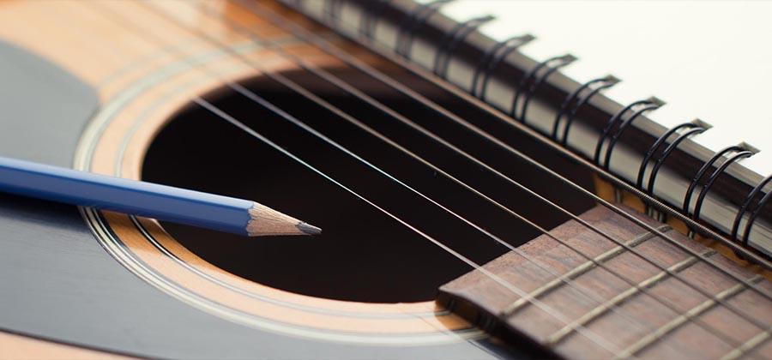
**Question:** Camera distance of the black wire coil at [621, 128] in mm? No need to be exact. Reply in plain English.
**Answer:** The depth of the black wire coil at [621, 128] is 335 mm.

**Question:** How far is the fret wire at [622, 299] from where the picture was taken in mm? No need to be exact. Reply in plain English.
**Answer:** The depth of the fret wire at [622, 299] is 297 mm.

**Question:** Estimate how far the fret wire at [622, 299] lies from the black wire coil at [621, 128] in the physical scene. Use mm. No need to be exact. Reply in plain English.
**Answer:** From the black wire coil at [621, 128] to the fret wire at [622, 299] it is 56 mm.

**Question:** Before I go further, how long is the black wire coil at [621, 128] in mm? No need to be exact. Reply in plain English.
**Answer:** The actual length of the black wire coil at [621, 128] is close to 21 mm.

